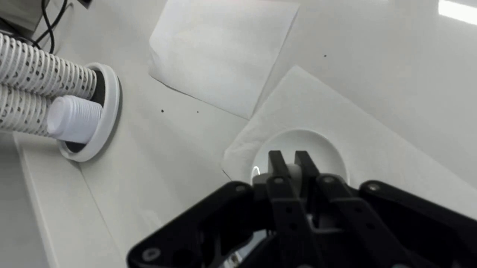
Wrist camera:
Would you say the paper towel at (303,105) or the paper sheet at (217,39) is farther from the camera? The paper sheet.
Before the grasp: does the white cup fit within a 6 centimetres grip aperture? No.
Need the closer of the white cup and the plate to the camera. The plate.
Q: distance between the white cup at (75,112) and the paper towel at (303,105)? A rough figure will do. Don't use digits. Forty-seven centimetres.
